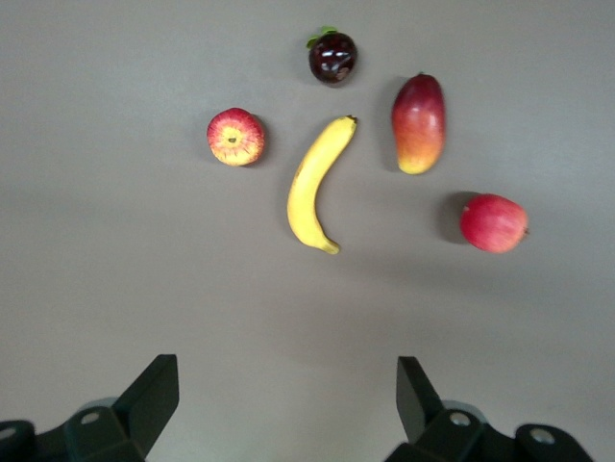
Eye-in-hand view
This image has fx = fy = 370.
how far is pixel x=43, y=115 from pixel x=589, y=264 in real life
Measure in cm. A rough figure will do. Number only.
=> 82
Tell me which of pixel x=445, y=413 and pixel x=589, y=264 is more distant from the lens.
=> pixel x=589, y=264
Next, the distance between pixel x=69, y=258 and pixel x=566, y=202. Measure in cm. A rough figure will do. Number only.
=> 74
